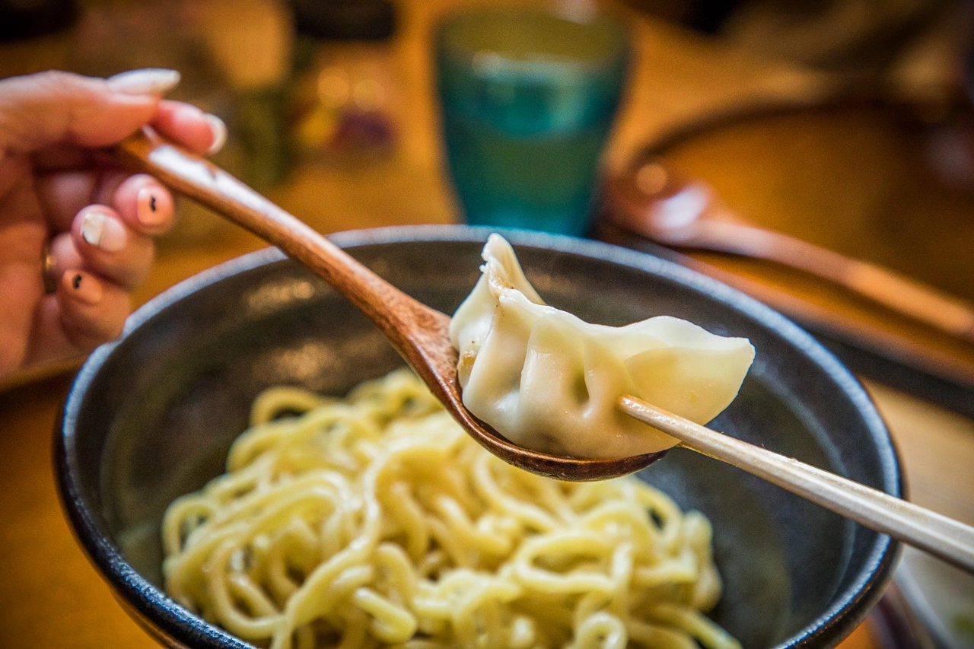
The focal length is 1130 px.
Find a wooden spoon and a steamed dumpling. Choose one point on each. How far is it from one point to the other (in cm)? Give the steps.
Wooden spoon: pixel (361, 291), depth ≈ 29.3 cm
Steamed dumpling: pixel (581, 368), depth ≈ 27.9 cm
Offset in the image plane ≈ 5.9 cm
Depth offset = 29.3 - 27.9 = 1.4 cm
Straight-line distance = sqrt(offset in the image plane^2 + depth offset^2) = sqrt(5.9^2 + 1.4^2) = 6.1 cm
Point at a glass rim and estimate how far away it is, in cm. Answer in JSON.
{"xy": [532, 63], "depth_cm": 45.7}
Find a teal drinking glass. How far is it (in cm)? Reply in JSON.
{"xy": [528, 112], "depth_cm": 42.9}
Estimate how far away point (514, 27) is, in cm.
48.7
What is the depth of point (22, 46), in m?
0.459
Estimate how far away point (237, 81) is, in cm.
46.9
